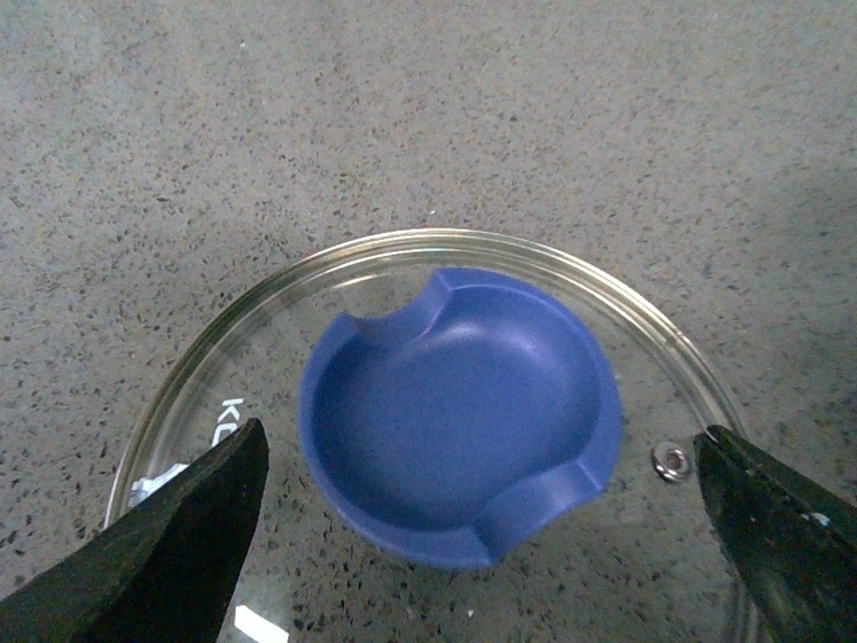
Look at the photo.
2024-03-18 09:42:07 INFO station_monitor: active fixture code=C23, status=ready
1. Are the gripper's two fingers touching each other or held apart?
Held apart
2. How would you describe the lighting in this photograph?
Dim and diffuse, with soft reflections
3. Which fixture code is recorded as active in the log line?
The active fixture code is C23.
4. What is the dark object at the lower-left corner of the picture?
A black gripper finger
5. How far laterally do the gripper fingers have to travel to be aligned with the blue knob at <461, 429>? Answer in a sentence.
Centering the tool tip on the blue knob at <461, 429> calls for a sideways translation of 0.1 inches to the left.
